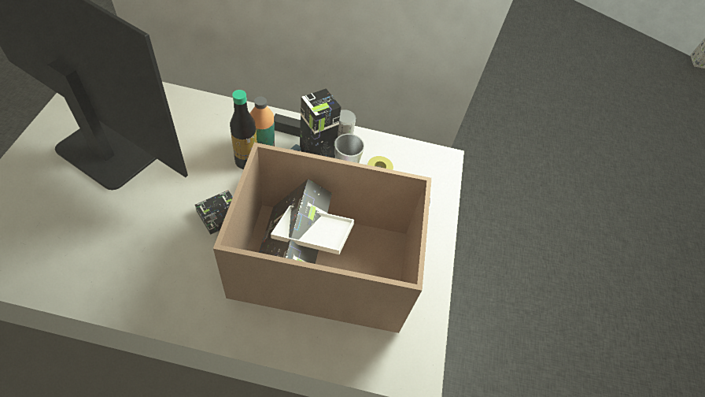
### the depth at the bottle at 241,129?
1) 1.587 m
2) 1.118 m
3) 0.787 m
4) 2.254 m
2

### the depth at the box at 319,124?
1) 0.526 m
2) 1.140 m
2

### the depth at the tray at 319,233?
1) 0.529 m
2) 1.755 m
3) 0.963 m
3

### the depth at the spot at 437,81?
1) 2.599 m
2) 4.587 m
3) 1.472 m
3

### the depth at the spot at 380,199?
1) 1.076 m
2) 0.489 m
1

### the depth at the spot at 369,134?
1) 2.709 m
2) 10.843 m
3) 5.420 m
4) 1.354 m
4

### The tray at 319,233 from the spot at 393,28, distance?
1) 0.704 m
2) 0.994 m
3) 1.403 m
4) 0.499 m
1

